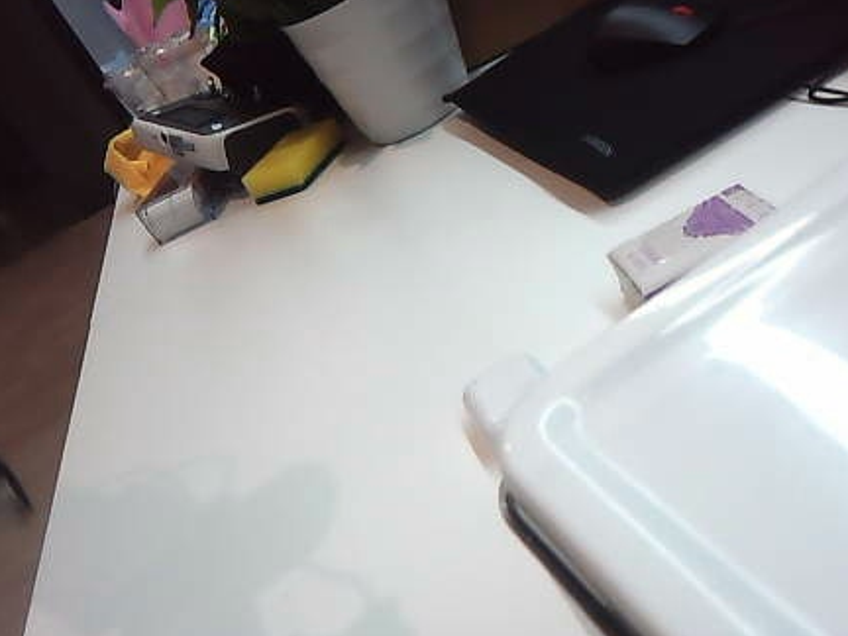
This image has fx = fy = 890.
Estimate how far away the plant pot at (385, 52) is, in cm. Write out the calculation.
Real size: about 13.3 cm
Opposite edges: (329, 92), (451, 24)
Size in the image = sqrt((451 - 329)^2 + (92 - 24)^2) = 140 px
Depth = focal length * real size / size in the image = 890 * 13.3 / 140 = 84.5 cm
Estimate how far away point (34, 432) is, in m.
2.514
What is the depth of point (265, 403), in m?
0.567
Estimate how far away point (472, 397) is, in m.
0.426
